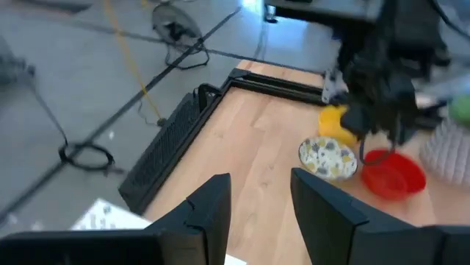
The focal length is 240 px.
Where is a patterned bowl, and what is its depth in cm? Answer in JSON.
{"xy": [327, 157], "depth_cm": 54.6}
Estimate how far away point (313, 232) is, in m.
0.083
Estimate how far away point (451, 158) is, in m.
0.503
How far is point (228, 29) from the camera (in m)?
3.248
